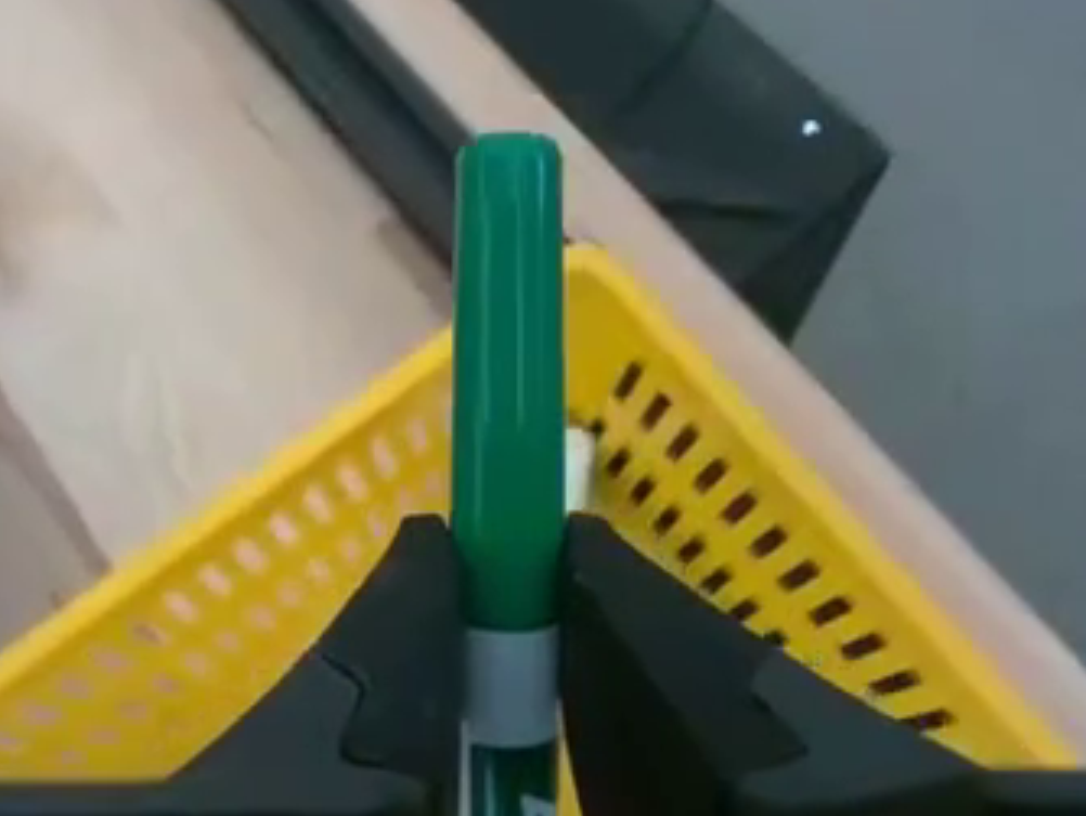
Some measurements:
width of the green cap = 1.0 cm
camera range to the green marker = 10.0 cm
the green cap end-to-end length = 4.7 cm
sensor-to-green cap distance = 10.0 cm
